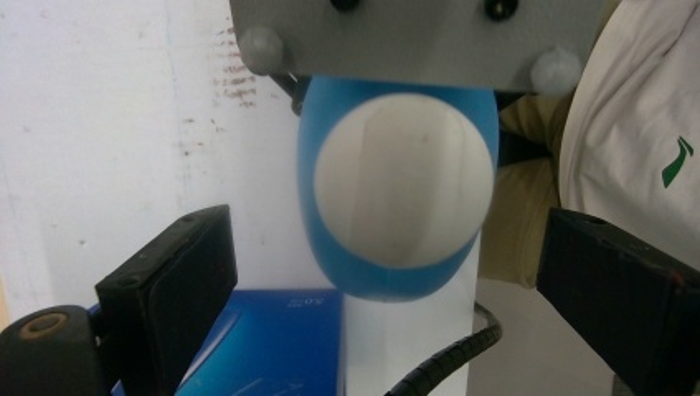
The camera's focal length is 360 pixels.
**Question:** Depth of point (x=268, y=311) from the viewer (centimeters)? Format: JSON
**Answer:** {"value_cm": 34}

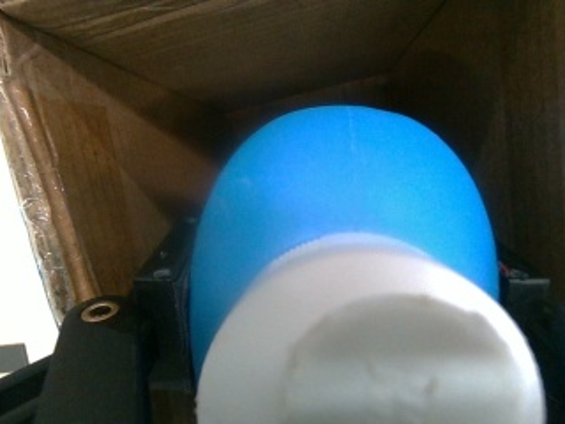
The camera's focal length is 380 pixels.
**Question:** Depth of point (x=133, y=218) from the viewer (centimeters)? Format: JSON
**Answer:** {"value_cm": 9}

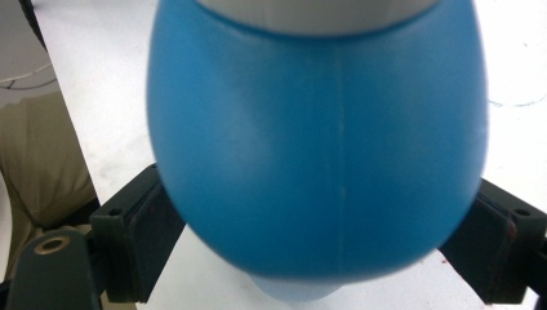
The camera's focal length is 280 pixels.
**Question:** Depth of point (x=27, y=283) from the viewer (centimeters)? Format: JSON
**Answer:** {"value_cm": 5}

